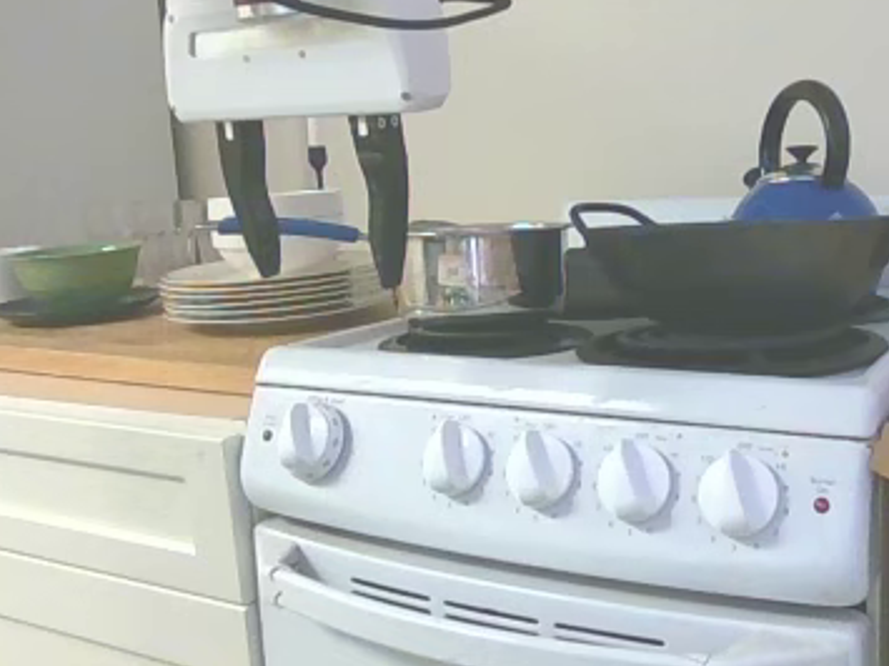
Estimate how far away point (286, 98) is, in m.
0.572
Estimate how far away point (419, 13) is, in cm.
53.1
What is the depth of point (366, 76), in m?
0.539
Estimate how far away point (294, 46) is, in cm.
56.1
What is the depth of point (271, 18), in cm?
56.8
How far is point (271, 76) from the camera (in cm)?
57.4
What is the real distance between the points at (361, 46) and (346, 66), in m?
0.016
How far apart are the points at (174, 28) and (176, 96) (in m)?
0.041
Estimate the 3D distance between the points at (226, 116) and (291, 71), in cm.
6.6
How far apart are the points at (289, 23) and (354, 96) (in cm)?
6.2
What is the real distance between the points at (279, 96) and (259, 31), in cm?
4.0
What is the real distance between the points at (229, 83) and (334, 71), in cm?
8.5
